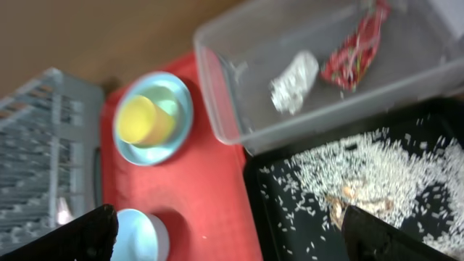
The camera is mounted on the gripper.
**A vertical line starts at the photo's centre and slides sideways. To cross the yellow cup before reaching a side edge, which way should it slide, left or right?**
Left

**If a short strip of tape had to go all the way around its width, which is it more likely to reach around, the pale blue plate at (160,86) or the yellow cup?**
The yellow cup

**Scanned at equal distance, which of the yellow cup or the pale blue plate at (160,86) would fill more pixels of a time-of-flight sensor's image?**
The pale blue plate

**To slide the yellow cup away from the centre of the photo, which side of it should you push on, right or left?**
Right

